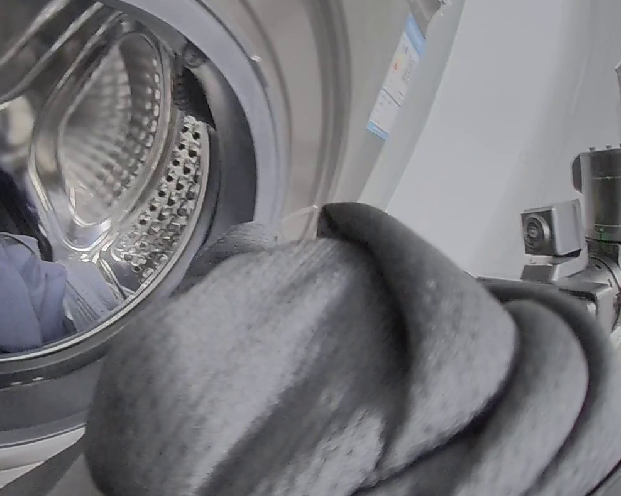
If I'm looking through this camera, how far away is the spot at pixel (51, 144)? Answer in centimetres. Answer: 29.2
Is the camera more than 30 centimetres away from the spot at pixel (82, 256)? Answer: Yes.
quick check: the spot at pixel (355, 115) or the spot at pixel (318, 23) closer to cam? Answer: spot at pixel (318, 23)
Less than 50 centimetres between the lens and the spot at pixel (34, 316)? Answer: Yes.
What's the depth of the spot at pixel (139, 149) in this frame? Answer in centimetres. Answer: 43.2
